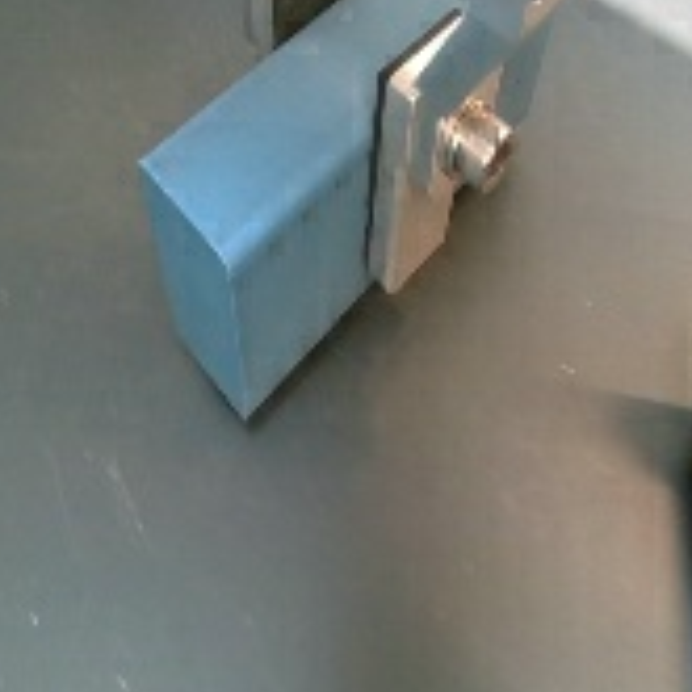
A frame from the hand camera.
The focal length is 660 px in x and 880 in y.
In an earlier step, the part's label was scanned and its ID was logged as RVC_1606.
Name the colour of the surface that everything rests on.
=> Dark grey
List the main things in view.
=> A blue rectangular block, a shiny metal plate with a round bolt-like piece, and a grey surface are in view.
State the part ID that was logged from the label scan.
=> RVC_1606
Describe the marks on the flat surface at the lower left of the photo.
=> There are a few thin, pale scratches and small light specks.
From this vantage point, how far off is the block located at 253,228? I need it in centimetres.
=> 12.0 cm
